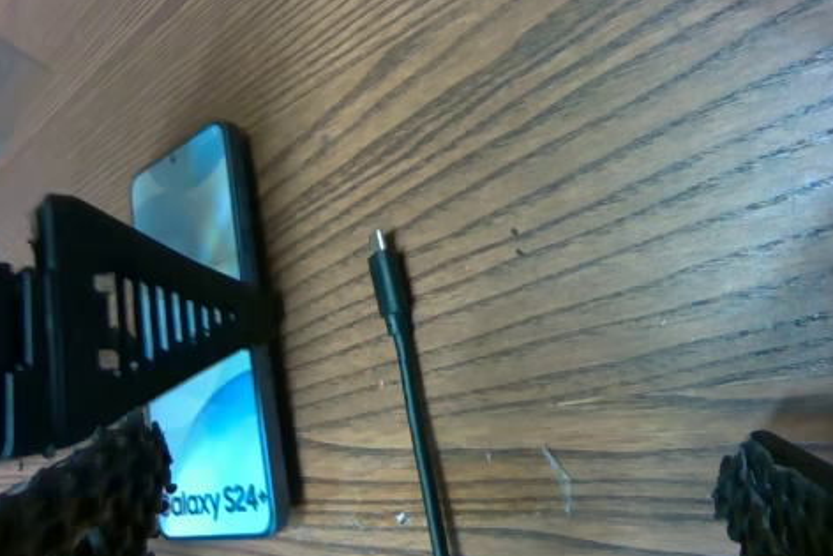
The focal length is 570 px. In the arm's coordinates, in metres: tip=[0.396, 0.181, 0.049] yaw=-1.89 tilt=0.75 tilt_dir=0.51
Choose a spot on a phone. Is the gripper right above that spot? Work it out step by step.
Phone: pixel (193, 191)
Where the gripper would land: (594, 396)
Offset right in the picture: about -0.166 m
Offset up in the picture: about 0.063 m
Picture right, in the arm's axes = (cos(yaw), sin(yaw)) = (cos(-1.89), sin(-1.89)) = (-0.314, -0.949)
Picture up, in the arm's axes = (-sin(yaw), cos(yaw)) = (0.949, -0.314)
Move = offset right * picture right + offset up * picture up = -0.166 * (-0.314, -0.949) + 0.063 * (0.949, -0.314) = (0.112, 0.138) m
Target = tip + move = (0.396, 0.181) + (0.112, 0.138) = (0.508, 0.319) m
Length of the move = sqrt(0.112^2 + 0.138^2) = 0.178 m
Lined up (within 0.02 m)? 0.178 >= 0.02, so no
